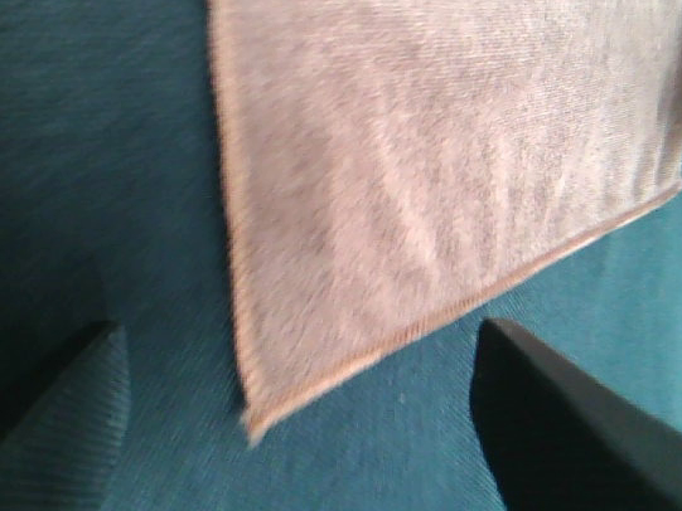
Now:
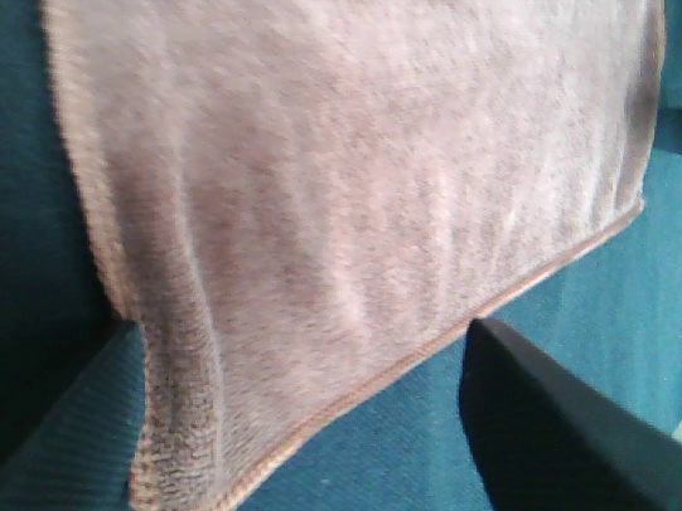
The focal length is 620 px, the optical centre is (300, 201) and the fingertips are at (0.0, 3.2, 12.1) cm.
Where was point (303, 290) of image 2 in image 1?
[386, 228]
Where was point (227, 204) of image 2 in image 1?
[333, 150]
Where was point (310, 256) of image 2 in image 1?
[393, 200]
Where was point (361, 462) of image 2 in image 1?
[430, 388]
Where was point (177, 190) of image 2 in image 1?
[296, 134]
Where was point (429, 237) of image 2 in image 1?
[489, 194]
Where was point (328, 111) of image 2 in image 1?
[411, 77]
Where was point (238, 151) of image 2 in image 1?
[342, 106]
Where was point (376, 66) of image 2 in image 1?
[450, 40]
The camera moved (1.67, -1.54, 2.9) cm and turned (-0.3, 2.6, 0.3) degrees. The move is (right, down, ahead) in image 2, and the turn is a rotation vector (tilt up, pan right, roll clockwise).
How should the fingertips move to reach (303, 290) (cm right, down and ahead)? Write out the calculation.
Same point in image 1: (386, 228)
Lens distortion: small
Without the rotation = (386, 228) rotated by (0.3, -2.6, -0.3) degrees = (358, 224)
Disparity in y = 224 - 290 = -66 px
Pixels from centre = 224 - 201 = 23 px
Depth = (focal length · move down - pixels from centre · move ahead) / disparity = (620 · (-1.54) - 23 · 2.9) / (-66) = (-954.8 - 66.7) / (-66) = -1021.5 / (-66) = 15.5 cm
Right of the camera = (x - centre x) · depth / focal length = (303 - 300) · 15.5 / 620 = 0.1 cm
Down from the camera = (y - centre y) · depth / focal length = (290 - 201) · 15.5 / 620 = 2.2 cm
From the fingertips = (right, down, depth) - fingertips = (0.1, 2.2, 15.5) - (0.0, 3.2, 12.1) = (0.1, -1.0, 3.4) cm
If I closed now, would that point be between the fingertips? no
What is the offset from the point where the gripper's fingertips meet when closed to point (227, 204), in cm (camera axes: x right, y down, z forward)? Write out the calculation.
Same point in image 1: (333, 150)
Lens distortion: small
Without the rotation = (333, 150) rotated by (0.3, -2.6, -0.3) degrees = (305, 147)
Disparity in x = 305 - 227 = 78 px
Pixels from centre = 305 - 300 = 5 px
Depth = (focal length · move right - pixels from centre · move ahead) / disparity = (620 · 1.67 - 5 · 2.9) / 78 = (1035.4 - 14.5) / 78 = 1020.9 / 78 = 13.1 cm
Right of the camera = (x - centre x) · depth / focal length = (227 - 300) · 13.1 / 620 = -1.5 cm
Down from the camera = (y - centre y) · depth / focal length = (204 - 201) · 13.1 / 620 = 0.1 cm
From the fingertips = (right, down, depth) - fingertips = (-1.5, 0.1, 13.1) - (0.0, 3.2, 12.1) = (-1.5, -3.1, 1.0) cm
If I closed now, would that point be between the fingertips? no
